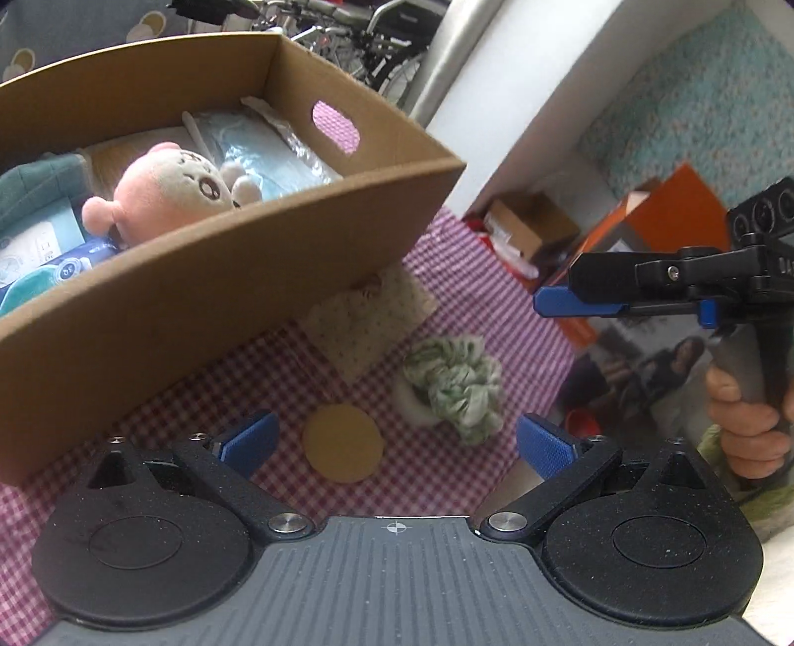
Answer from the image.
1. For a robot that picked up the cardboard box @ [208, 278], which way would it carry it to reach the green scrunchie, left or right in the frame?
right
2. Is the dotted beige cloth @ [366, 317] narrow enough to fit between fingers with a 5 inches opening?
yep
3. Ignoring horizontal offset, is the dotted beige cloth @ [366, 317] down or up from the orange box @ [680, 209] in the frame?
down
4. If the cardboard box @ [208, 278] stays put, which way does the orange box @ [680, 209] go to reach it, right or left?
left
